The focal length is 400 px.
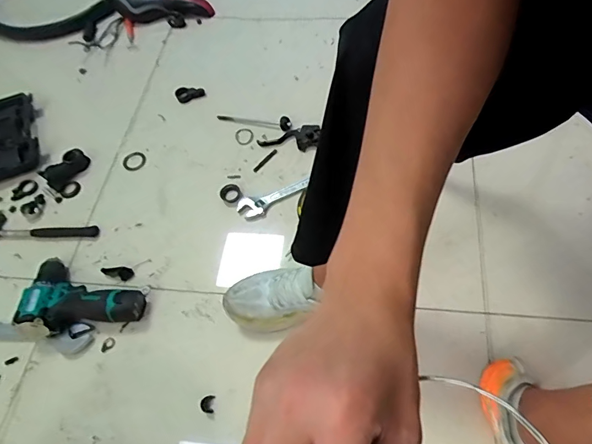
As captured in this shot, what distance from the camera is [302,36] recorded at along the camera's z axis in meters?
1.076

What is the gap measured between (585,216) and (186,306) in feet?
2.604

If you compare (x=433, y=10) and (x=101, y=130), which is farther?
(x=101, y=130)

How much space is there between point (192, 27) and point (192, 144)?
0.451m

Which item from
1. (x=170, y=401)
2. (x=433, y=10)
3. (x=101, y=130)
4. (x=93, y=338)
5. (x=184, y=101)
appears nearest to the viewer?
(x=433, y=10)

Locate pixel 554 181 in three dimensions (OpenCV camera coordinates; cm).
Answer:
(53.9, -8.4, 79.3)

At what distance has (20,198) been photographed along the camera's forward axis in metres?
0.915

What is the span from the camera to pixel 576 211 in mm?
759

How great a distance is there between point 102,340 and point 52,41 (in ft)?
2.824

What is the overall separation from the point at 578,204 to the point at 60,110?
3.992ft

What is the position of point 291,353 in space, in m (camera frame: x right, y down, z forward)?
(-0.002, 0.062, 0.191)

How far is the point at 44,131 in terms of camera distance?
1.045 metres

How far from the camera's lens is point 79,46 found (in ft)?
3.640

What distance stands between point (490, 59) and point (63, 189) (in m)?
0.923

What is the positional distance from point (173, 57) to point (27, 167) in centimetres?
44.8

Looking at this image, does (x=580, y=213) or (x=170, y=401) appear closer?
(x=170, y=401)

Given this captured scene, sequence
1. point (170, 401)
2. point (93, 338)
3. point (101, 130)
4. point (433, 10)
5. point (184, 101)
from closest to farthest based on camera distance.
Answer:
point (433, 10) → point (170, 401) → point (93, 338) → point (184, 101) → point (101, 130)

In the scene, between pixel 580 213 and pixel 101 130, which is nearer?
pixel 580 213

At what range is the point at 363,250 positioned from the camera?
216mm

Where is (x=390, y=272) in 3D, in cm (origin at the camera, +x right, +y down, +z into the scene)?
(5.0, 2.7, 20.8)

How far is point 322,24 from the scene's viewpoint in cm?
107.1

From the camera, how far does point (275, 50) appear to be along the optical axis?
110.4 cm

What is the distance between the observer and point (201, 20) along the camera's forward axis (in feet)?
3.929
